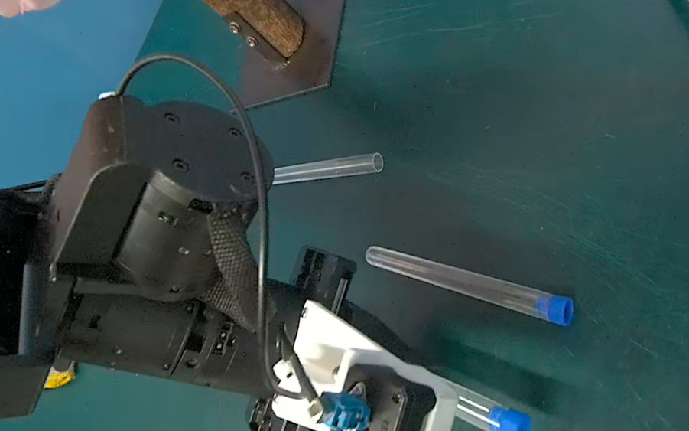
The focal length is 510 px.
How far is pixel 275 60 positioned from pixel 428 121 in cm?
21.8

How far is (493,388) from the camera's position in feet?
1.039

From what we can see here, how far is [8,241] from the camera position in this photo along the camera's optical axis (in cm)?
22.5

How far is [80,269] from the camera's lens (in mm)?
222

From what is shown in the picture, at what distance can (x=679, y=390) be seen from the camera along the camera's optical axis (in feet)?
0.841

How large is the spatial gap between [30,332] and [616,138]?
32.7 cm

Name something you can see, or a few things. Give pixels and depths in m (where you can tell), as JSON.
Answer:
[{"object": "held tube", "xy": [476, 413]}, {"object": "open tube", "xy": [331, 168], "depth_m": 0.467}]

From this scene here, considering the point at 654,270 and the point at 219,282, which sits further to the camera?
the point at 654,270

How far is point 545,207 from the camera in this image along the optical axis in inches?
13.13

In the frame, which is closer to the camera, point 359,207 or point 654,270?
point 654,270

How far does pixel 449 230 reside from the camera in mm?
373

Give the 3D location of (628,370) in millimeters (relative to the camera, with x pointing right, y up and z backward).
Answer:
(160, -80, -274)

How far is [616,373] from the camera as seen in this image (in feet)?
0.908

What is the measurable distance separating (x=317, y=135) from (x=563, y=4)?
0.801ft

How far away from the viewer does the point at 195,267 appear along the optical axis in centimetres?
22.5

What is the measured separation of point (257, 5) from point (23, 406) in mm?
387

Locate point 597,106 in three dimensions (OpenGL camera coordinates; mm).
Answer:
(176, 71, -333)

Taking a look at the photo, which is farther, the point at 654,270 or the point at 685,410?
the point at 654,270
